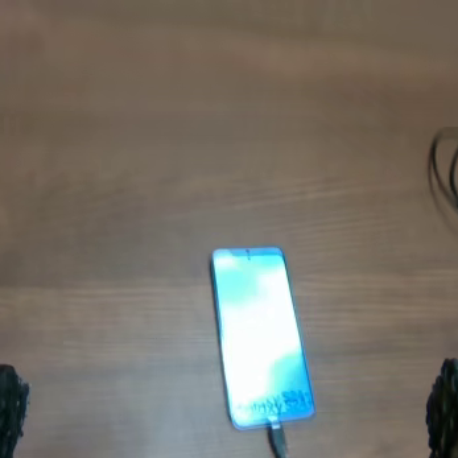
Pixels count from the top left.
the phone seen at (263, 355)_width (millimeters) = 75
